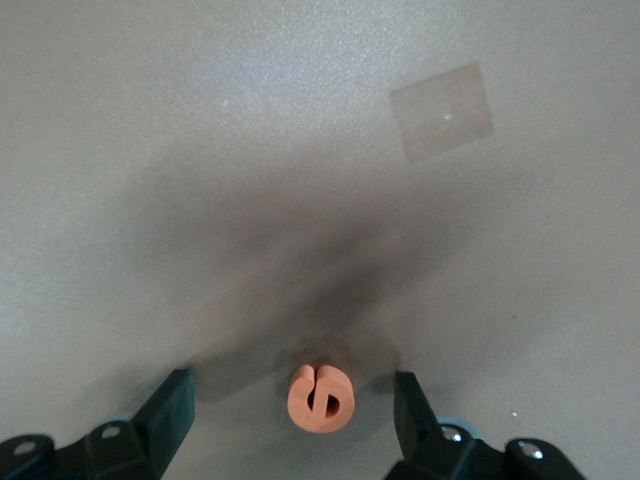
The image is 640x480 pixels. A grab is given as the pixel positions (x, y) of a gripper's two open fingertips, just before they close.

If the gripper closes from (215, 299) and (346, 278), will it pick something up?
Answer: No

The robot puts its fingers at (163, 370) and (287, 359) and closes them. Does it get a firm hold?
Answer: No

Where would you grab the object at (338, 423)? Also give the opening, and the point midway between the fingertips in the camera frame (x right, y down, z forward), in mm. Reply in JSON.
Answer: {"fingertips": [[260, 395], [379, 397]], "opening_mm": 47, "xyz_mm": [-1, 60, 151]}

